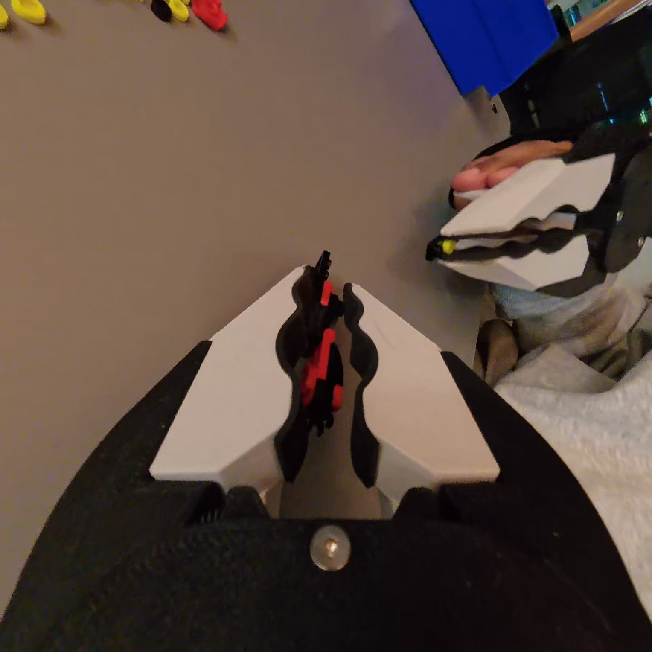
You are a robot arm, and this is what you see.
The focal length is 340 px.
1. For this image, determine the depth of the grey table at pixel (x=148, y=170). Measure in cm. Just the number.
12.4
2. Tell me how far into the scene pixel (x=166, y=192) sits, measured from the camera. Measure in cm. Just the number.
12.7
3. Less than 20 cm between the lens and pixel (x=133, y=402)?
Yes.
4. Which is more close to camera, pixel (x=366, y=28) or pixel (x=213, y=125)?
pixel (x=213, y=125)
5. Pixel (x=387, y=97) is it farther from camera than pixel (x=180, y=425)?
Yes.
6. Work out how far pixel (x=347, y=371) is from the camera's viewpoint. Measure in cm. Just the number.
17.2
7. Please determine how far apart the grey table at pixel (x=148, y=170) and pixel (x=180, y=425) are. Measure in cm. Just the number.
9.8
